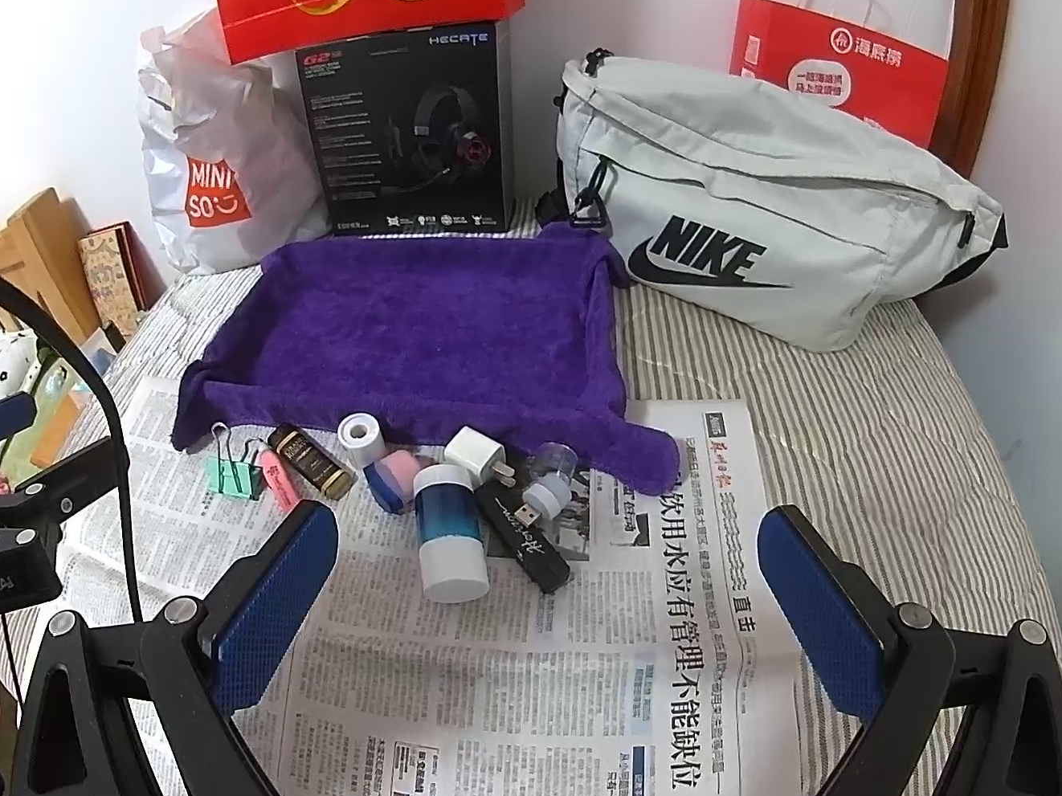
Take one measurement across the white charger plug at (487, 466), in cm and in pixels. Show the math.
Real span ≈ 4.7 cm
Endpoints: (454, 435), (509, 487)
Apparent span = √((509 - 454)² + (487 - 435)²) = 76 px
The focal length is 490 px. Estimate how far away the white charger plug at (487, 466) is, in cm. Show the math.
Distance from the camera = focal length × real span / apparent span = 490 × 4.7 / 76 = 30.3 cm
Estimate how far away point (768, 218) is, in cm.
34.6
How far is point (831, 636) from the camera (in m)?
0.068
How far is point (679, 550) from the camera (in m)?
0.271
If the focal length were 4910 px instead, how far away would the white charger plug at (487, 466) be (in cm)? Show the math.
Distance from the camera = focal length × real span / apparent span = 4910 × 4.7 / 76 = 303.6 cm
